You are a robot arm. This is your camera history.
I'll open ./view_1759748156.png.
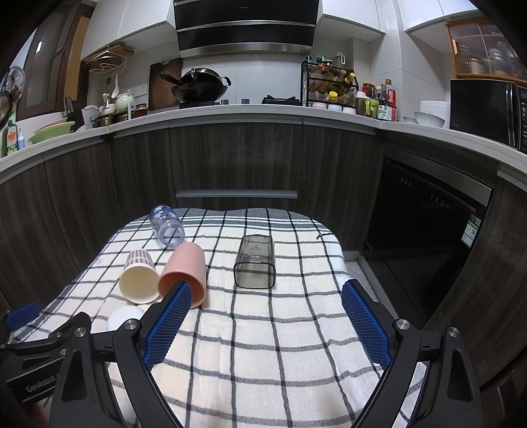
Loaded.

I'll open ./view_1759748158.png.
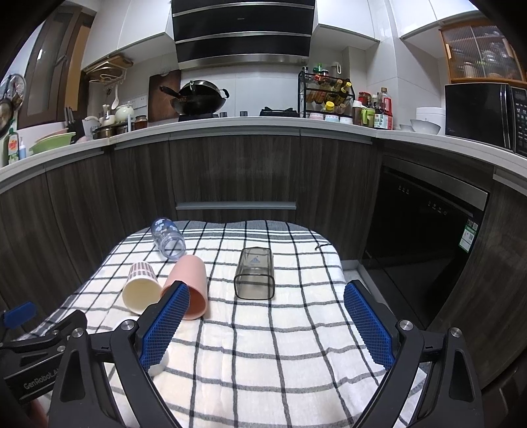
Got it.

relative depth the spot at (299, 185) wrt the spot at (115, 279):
56.9 cm
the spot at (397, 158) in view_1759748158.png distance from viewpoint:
68.5 cm
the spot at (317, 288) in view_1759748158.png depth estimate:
36.4 cm
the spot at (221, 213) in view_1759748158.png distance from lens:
96.3 cm
